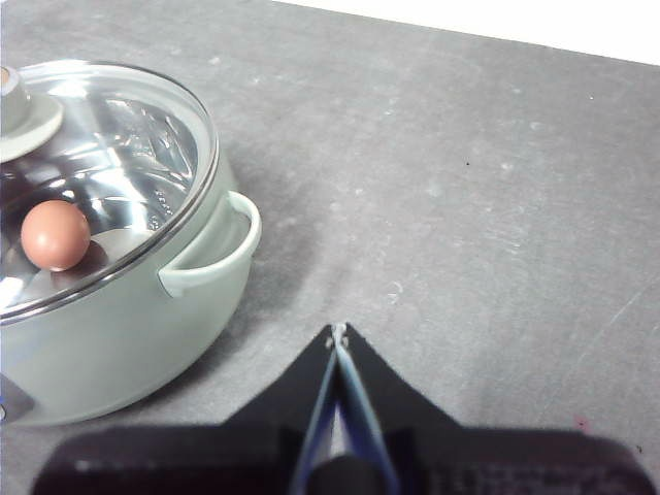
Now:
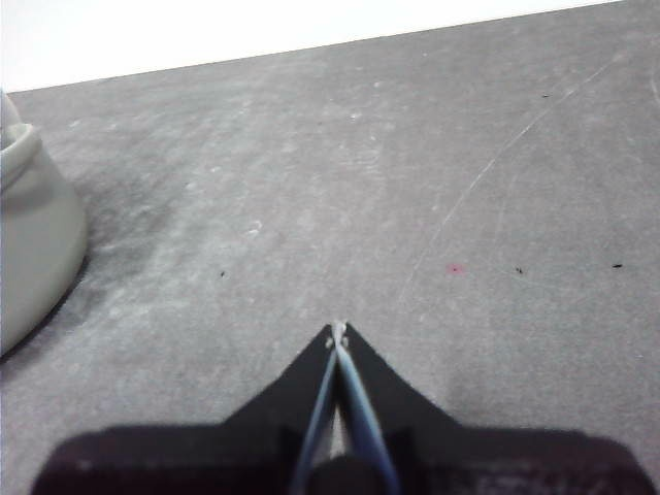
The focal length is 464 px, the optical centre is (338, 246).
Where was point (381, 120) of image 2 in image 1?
[532, 185]
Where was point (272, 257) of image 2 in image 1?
[411, 337]
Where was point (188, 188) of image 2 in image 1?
[332, 208]
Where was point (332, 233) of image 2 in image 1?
[469, 329]
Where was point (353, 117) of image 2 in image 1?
[503, 167]
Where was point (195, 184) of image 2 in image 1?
[339, 205]
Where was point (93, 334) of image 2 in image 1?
[250, 368]
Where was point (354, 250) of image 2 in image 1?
[489, 360]
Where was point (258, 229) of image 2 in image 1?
[398, 294]
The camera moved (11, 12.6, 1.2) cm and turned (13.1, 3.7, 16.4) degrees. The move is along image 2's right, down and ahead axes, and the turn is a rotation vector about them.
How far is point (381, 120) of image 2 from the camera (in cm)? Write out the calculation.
Same point in image 1: (532, 185)
Lens distortion: small
Corrected for the turn = (532, 185) rotated by (-13.1, -3.7, -16.4) degrees = (486, 244)
Disparity in y = 244 - 120 = 124 px
Pixels from centre = 244 - 246 = -2 px
Depth = (focal length * move down - pixels from centre * move ahead) / disparity = (464 * 12.6 - (-2) * 1.2) / 124 = (5846.4 - (-2.4)) / 124 = 5848.8 / 124 = 47.2 cm
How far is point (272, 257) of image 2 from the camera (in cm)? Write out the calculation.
Same point in image 1: (411, 337)
Lens distortion: small
Corrected for the turn = (411, 337) rotated by (-13.1, -3.7, -16.4) degrees = (424, 429)
Disparity in y = 429 - 257 = 172 px
Pixels from centre = 429 - 246 = 183 px
Depth = (focal length * move down - pixels from centre * move ahead) / disparity = (464 * 12.6 - 183 * 1.2) / 172 = (5846.4 - 219.6) / 172 = 5626.8 / 172 = 32.7 cm
